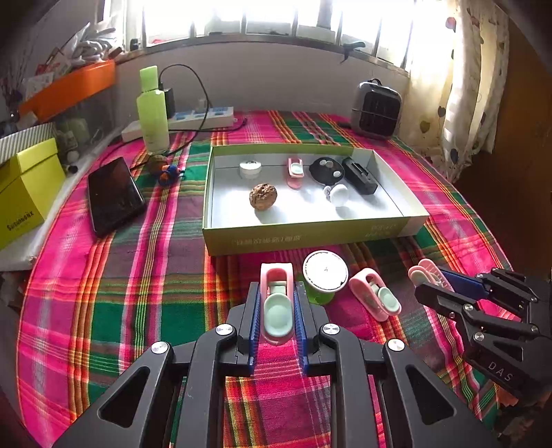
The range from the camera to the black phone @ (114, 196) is 21.2 cm.
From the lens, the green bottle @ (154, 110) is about 25.2 cm away.
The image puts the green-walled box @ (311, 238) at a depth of 18.6 cm.
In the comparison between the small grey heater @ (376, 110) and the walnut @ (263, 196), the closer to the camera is the walnut.
